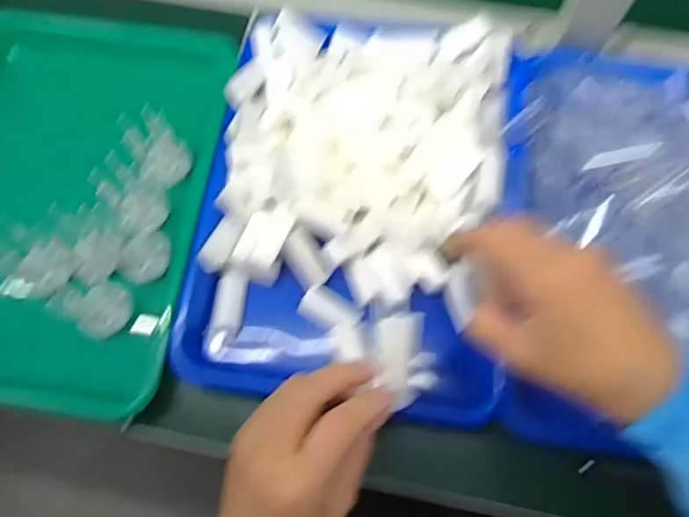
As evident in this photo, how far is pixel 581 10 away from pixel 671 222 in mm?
193

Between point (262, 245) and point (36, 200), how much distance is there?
0.998 feet

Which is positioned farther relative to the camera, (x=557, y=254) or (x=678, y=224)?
(x=678, y=224)

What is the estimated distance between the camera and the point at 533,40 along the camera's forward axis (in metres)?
0.528

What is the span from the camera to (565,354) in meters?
0.310

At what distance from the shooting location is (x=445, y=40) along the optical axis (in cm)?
49.0

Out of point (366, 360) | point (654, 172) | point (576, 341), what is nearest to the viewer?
point (576, 341)

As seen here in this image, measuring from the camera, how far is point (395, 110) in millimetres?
473

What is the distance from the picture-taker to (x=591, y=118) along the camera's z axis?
18.25 inches

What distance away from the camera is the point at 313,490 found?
311 millimetres

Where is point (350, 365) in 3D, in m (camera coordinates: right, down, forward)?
(0.003, 0.064, 0.340)

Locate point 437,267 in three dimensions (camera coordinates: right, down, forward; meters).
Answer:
(0.071, 0.007, 0.439)

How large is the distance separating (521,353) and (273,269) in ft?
0.695

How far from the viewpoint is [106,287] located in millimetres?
442

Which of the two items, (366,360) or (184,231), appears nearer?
(366,360)

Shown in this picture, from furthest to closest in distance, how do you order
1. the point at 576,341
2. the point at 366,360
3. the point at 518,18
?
1. the point at 518,18
2. the point at 366,360
3. the point at 576,341

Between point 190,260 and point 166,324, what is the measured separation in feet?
0.169

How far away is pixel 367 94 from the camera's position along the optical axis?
0.470 m

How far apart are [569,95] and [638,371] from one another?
26.0 cm

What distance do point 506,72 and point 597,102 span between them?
0.258ft

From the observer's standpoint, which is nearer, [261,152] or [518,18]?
[261,152]

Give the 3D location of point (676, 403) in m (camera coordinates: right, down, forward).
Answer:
(0.163, 0.071, 0.280)

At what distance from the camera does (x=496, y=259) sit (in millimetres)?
340
